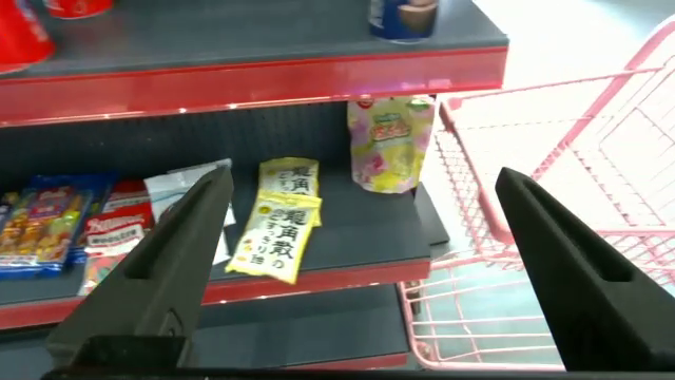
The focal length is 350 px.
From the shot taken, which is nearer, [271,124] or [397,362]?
[271,124]

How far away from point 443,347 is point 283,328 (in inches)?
17.65

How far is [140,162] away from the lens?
2.538ft

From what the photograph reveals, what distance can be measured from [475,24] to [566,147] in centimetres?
55.1

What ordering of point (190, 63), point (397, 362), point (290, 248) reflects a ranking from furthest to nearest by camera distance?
point (397, 362) > point (290, 248) > point (190, 63)

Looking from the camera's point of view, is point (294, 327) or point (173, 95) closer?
point (173, 95)

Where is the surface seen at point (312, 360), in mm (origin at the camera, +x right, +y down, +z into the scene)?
(-67, 438, 909)

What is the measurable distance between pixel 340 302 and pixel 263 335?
0.747ft

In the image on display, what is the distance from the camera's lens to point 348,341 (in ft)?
3.072

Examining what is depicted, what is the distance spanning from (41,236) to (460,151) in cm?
78.4

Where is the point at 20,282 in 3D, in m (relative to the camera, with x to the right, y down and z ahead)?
(-0.575, 0.163, 0.633)

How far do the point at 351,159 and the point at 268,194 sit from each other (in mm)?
213

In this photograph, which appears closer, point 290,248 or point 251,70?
point 251,70

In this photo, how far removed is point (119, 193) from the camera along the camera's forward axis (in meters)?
0.754

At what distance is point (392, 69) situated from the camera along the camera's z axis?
333 millimetres

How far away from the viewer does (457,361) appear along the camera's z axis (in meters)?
0.969

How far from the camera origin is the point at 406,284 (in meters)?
1.032

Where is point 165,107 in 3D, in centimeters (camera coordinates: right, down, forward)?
(-16.4, -8.0, 32.9)

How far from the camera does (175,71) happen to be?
1.041 ft

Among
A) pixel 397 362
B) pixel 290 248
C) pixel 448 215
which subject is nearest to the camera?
pixel 290 248

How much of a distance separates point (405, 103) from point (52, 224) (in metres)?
0.723

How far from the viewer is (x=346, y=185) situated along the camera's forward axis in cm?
76.9

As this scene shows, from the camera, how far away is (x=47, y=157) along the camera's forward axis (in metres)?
0.742
